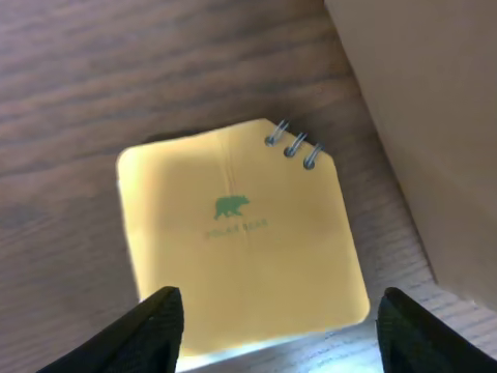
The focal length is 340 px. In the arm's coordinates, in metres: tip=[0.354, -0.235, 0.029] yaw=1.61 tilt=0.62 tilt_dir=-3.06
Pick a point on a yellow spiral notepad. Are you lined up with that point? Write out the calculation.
Yellow spiral notepad: at (244, 233)
Spot straight below the gripper: (277, 293)
Gap right in the image ≈ -0.012 m
Gap up in the image ≈ 0.021 m
Image right, in the arm's axes = (cos(yaw), sin(yaw)) = (cos(1.61), sin(1.61)) = (-0.039, 0.999)
Image up, in the arm's axes = (-sin(yaw), cos(yaw)) = (-0.999, -0.039)
Move = gap right * image right + gap up * image up = -0.012 * (-0.039, 0.999) + 0.021 * (-0.999, -0.039) = (-0.021, -0.013) m
Target = tip + move = (0.354, -0.235) + (-0.021, -0.013) = (0.333, -0.248) m
Length of the move = sqrt((-0.021)^2 + (-0.013)^2) = 0.025 m
Lined up (within 0.02 m)? 0.025 >= 0.02, so no
